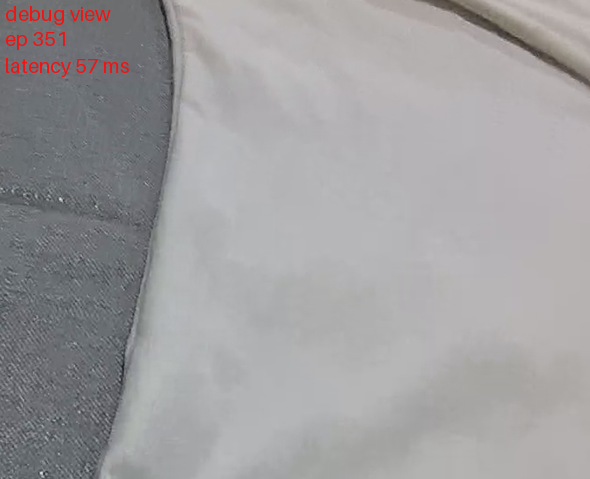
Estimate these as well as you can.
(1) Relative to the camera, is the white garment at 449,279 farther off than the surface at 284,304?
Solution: Yep.
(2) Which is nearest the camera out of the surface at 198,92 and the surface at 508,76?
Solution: The surface at 198,92, it seems.
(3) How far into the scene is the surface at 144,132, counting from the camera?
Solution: 24.1 cm from the camera.
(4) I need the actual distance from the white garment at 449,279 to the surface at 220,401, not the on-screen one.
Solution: Close to 10.9 cm.
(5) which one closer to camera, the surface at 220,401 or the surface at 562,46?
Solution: The surface at 220,401, I think.
